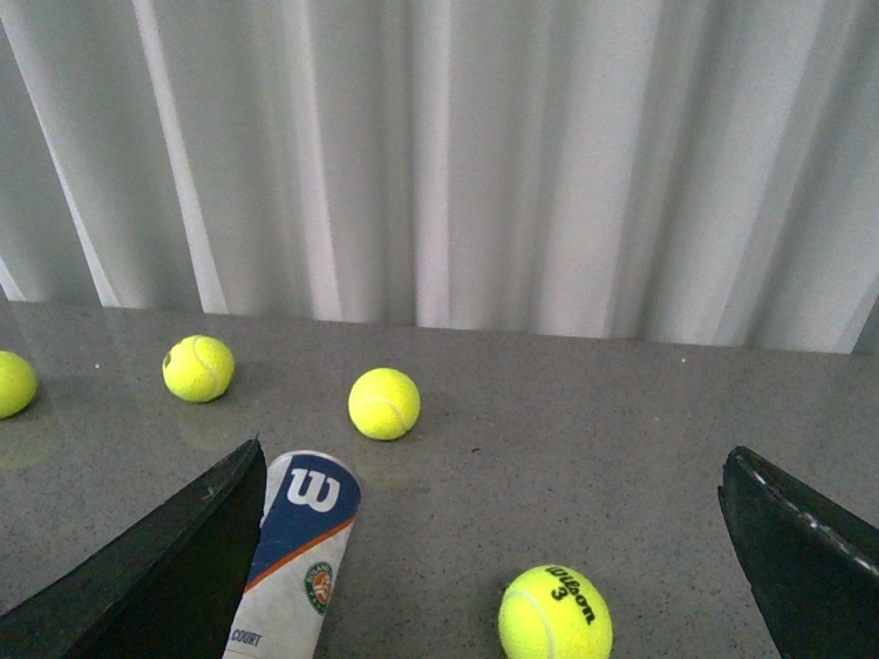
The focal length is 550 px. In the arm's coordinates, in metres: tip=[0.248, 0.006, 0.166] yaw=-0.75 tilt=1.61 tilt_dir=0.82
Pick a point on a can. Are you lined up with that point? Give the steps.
Can: pixel (295, 560)
Spot straight below the gripper: below the picture
Offset right in the picture ~ -0.101 m
Offset up in the picture ~ 0.156 m
Picture right, in the arm's axes = (cos(yaw), sin(yaw)) = (cos(-0.75), sin(-0.75)) = (0.732, -0.682)
Picture up, in the arm's axes = (-sin(yaw), cos(yaw)) = (0.682, 0.732)
Move = offset right * picture right + offset up * picture up = -0.101 * (0.732, -0.682) + 0.156 * (0.682, 0.732) = (0.032, 0.183) m
Goal = tip + move = (0.248, 0.006) + (0.032, 0.183) = (0.280, 0.189) m
Length of the move = sqrt(0.032**2 + 0.183**2) = 0.186 m
Lined up (within 0.02 m)? 0.186 >= 0.02, so no
